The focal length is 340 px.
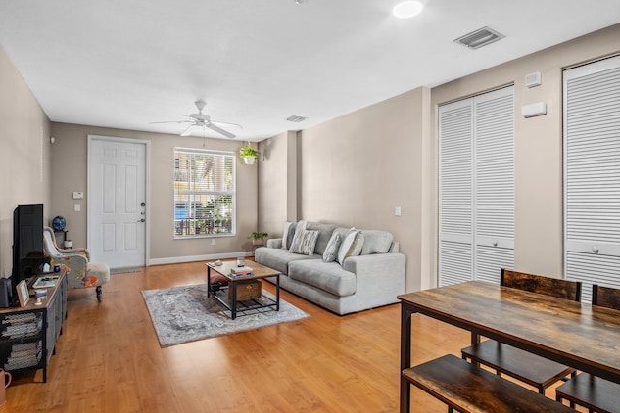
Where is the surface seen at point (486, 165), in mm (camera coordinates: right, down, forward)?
(1833, -423, 3543)

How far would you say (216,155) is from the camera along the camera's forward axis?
7.20 meters

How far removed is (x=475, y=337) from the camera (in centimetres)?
194

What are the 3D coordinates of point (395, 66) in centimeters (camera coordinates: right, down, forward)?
(84, -138, 335)

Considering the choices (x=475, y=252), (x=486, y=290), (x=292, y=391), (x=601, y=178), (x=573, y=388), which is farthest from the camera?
(x=475, y=252)

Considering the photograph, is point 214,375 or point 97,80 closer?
point 214,375

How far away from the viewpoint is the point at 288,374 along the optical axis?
2477 millimetres

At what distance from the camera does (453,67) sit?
3386 millimetres

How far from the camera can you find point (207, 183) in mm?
7116

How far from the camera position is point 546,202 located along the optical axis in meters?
3.00

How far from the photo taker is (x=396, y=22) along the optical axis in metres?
2.51

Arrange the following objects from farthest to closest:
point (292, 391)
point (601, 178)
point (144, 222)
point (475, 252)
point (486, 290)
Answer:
point (144, 222) → point (475, 252) → point (601, 178) → point (292, 391) → point (486, 290)

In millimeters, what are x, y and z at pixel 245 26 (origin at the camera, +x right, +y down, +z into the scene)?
(-490, -1364, 2589)

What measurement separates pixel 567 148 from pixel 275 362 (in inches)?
118

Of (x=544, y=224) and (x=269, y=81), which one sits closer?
(x=544, y=224)

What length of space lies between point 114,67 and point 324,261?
3168mm

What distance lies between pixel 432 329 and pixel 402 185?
1730 mm

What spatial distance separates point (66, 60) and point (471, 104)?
161 inches

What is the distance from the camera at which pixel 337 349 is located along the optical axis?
2.87m

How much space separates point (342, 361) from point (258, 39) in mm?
2667

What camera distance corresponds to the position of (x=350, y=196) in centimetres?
518

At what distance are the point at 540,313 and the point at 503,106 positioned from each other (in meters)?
2.56

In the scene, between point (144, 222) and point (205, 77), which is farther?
point (144, 222)
